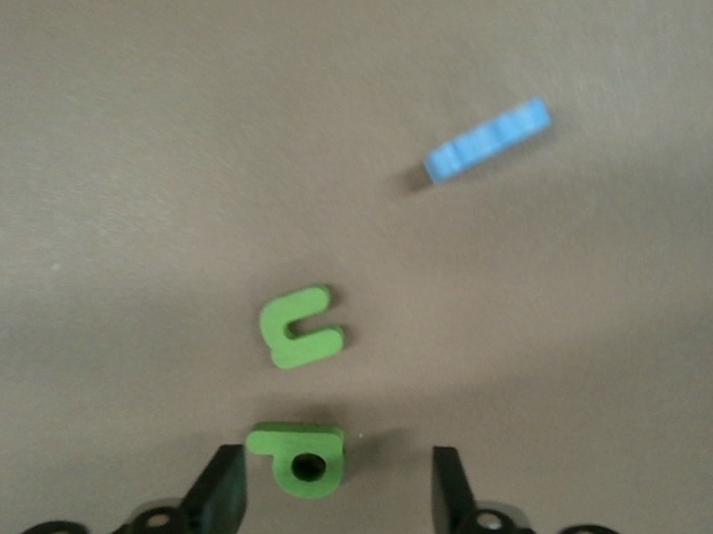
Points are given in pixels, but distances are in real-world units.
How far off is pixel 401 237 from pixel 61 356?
4.78 inches

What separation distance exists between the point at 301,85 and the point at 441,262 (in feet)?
0.233

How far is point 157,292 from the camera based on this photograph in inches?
6.87

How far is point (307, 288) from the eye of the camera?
168mm

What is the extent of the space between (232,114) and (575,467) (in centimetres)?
16.4

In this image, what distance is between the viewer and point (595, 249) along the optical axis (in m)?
0.168

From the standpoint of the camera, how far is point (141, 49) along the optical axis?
166 millimetres

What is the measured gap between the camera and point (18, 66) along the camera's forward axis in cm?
16.8

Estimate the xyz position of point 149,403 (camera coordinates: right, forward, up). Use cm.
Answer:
(-7.1, 17.9, -4.7)

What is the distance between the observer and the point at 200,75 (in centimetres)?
16.7

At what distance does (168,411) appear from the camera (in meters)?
0.179

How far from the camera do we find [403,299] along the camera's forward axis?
172 mm

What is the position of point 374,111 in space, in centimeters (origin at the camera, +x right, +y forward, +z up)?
(0.6, 16.6, 4.8)

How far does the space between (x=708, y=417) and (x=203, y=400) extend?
17.2 centimetres

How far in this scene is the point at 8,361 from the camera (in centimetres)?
17.9

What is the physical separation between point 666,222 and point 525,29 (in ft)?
0.248

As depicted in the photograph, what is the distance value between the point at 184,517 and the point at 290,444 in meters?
0.058

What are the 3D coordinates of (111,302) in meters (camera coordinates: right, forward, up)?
(-0.081, 0.175, -0.012)
